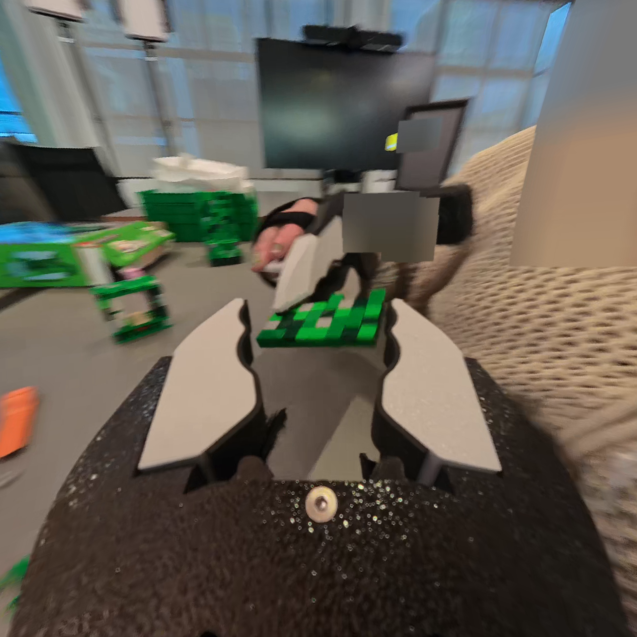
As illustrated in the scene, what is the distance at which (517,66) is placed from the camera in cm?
357.1

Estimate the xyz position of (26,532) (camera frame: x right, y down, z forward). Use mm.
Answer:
(-171, 125, 156)

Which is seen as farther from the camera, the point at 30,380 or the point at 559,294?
the point at 30,380

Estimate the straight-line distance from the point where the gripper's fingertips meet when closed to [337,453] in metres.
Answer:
0.13

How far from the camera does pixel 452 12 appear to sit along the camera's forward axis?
10.609 ft

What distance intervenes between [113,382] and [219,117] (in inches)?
169.02

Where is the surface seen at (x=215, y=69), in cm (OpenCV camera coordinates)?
(-125.6, -302.5, 324.7)

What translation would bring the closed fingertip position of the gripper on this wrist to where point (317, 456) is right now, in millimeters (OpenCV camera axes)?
(-2, 113, 56)

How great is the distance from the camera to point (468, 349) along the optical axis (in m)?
0.23

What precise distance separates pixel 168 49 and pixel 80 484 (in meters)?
4.71

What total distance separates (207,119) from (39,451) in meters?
4.38

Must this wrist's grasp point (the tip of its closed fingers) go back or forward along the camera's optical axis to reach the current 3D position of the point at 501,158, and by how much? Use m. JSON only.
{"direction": "forward", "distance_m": 0.130}

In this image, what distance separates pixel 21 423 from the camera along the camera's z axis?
215 millimetres

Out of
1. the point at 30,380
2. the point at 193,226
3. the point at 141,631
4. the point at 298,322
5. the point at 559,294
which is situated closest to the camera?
the point at 141,631

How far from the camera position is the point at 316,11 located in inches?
123.07

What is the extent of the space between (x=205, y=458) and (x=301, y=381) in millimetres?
214

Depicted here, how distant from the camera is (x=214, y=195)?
0.55 meters

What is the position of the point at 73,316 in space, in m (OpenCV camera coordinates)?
(-0.350, -0.004, 0.383)

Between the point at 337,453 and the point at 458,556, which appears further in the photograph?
the point at 337,453

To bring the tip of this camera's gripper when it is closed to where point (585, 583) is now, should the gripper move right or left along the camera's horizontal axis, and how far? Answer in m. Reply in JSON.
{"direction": "right", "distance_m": 0.043}

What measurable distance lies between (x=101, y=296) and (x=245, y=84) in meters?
4.26

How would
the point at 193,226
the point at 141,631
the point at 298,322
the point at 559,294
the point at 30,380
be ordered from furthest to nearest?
the point at 193,226 → the point at 30,380 → the point at 559,294 → the point at 298,322 → the point at 141,631

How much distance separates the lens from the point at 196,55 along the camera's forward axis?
10.383 ft

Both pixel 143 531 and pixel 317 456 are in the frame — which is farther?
pixel 317 456

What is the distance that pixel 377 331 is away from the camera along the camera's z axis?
0.13 m

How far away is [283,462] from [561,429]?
0.18 meters

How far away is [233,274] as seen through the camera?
1.766 ft
